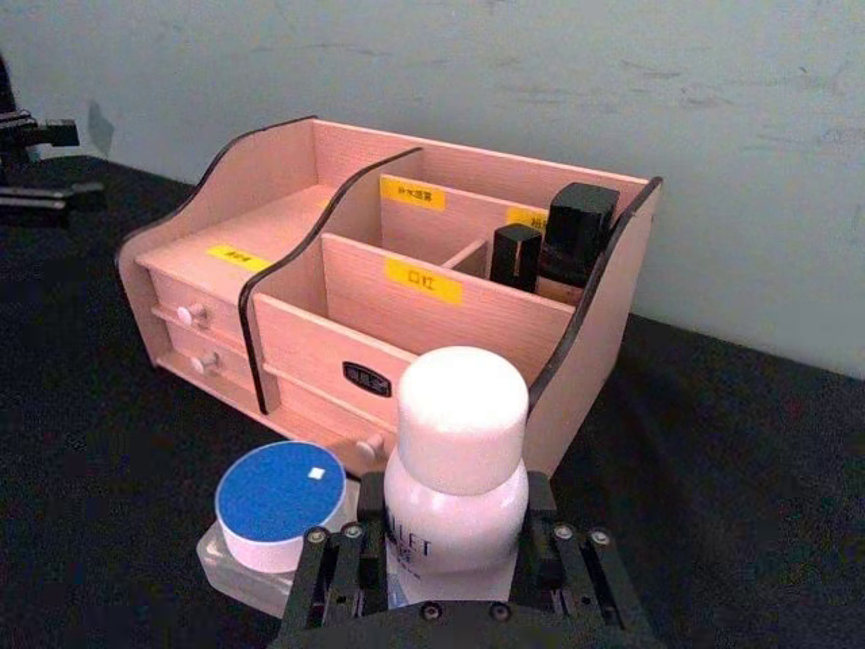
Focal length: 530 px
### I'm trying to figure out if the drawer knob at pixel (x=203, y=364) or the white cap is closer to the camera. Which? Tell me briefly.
Going with the white cap.

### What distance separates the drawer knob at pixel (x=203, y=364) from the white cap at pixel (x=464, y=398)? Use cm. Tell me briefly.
roughly 27cm

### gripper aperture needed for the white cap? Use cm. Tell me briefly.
roughly 3cm

